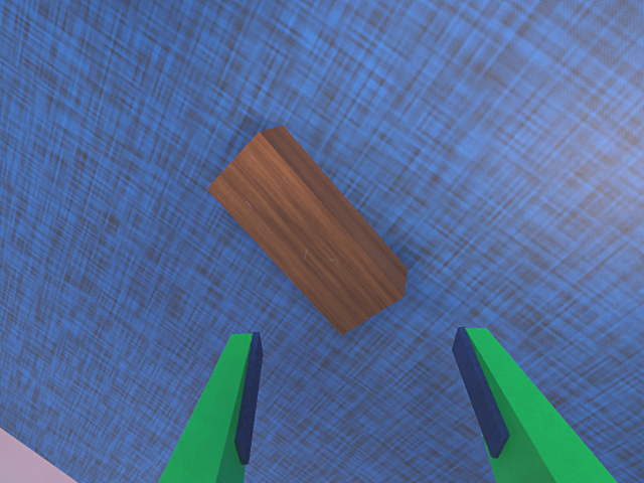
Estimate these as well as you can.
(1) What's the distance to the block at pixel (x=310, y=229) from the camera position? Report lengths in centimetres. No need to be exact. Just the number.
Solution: 12
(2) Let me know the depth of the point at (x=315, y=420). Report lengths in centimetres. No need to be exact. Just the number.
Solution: 18
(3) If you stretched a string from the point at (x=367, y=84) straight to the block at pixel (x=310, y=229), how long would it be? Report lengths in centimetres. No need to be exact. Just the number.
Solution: 5
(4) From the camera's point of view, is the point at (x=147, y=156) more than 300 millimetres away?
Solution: no
